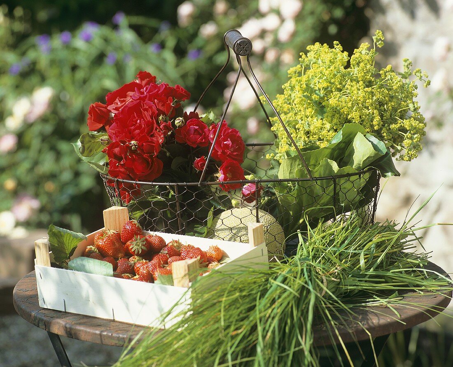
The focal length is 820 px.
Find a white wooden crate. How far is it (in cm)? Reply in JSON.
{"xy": [129, 290], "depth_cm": 117.6}
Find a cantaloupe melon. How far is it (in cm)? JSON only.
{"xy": [240, 229], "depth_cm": 135.9}
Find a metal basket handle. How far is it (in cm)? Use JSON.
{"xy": [245, 51], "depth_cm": 132.0}
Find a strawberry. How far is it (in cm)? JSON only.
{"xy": [111, 245], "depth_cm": 129.3}
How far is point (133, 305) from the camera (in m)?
1.18
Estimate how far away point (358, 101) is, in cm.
139.5
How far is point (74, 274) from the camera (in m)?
1.21
